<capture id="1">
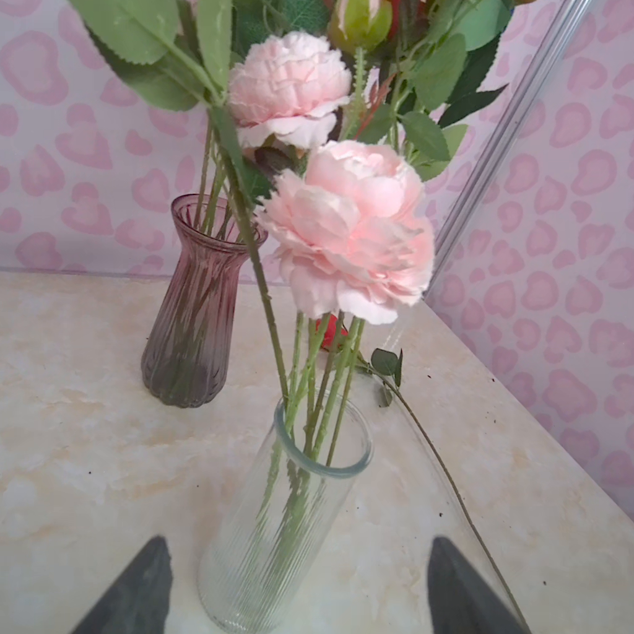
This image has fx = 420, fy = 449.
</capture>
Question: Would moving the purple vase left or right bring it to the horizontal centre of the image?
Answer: Right

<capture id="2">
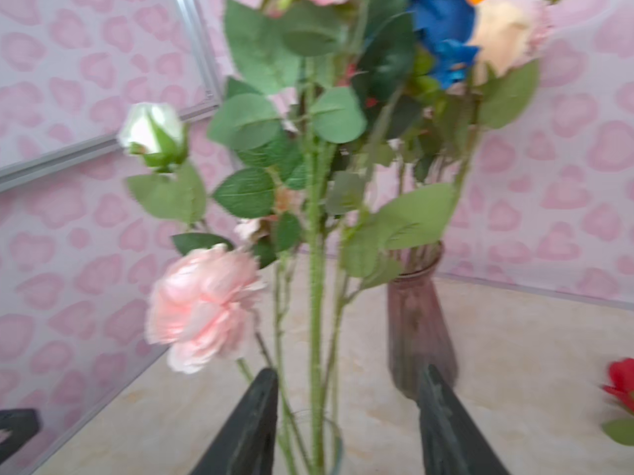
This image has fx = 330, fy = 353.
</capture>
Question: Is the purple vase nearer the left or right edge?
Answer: Right

